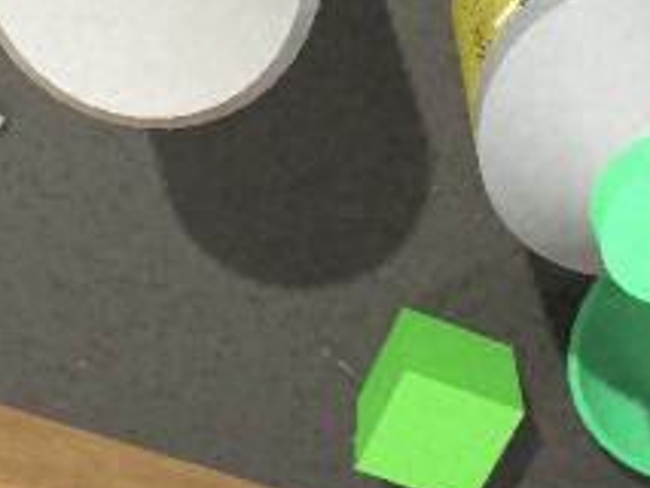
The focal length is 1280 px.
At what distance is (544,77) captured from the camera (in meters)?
0.26

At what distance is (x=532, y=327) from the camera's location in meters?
0.42

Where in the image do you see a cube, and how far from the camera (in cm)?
(437,407), 39.3 cm

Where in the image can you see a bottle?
(617, 89)

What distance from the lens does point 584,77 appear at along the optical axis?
0.837ft

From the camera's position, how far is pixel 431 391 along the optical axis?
0.39 metres

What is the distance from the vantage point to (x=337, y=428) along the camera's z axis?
17.55 inches

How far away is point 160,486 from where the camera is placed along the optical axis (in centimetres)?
159.3
